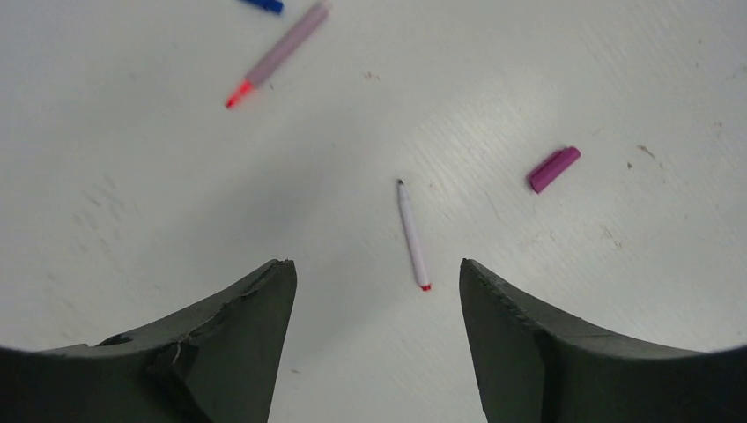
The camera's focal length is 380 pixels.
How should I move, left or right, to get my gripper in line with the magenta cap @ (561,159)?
right

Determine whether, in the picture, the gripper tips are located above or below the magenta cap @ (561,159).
below

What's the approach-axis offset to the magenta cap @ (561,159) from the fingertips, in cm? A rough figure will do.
13 cm

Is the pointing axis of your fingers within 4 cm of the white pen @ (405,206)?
no

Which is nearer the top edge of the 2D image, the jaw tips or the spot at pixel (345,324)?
the jaw tips

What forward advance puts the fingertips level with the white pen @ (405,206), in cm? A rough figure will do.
11 cm

